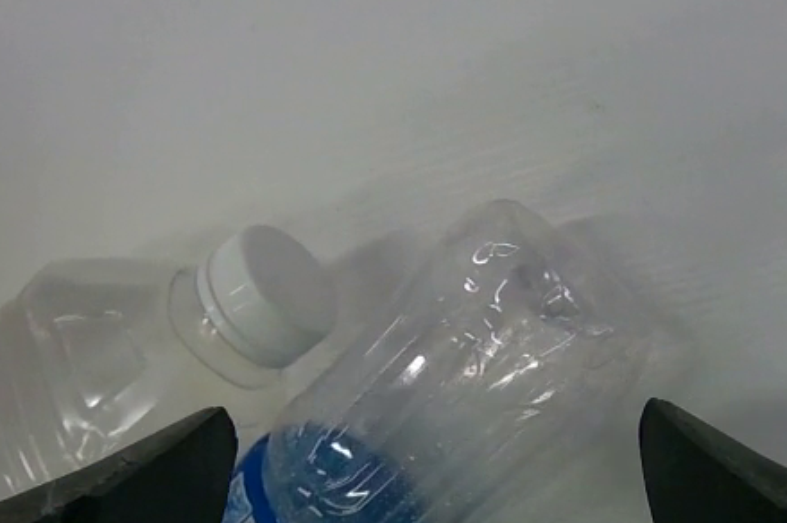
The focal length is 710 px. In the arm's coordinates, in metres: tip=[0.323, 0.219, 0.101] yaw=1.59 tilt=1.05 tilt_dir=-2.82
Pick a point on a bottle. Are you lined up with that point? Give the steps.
Bottle: pixel (427, 385)
Where the gripper would land, going straight down: (554, 416)
Error right in the picture ≈ -0.042 m
Error up in the picture ≈ 0.010 m
Picture right, in the arm's axes = (cos(yaw), sin(yaw)) = (cos(1.59), sin(1.59)) = (-0.019, 1.000)
Picture up, in the arm's axes = (-sin(yaw), cos(yaw)) = (-1.000, -0.019)
Move = error right × picture right + error up × picture up = -0.042 × (-0.019, 1.000) + 0.010 × (-1.000, -0.019) = (-0.009, -0.042) m
New position = tip + move = (0.323, 0.219) + (-0.009, -0.042) = (0.314, 0.177) m
Length of the move = √((-0.009)² + (-0.042)²) = 0.043 m
Lined up (within 0.02 m)? 0.043 ≥ 0.02, so no
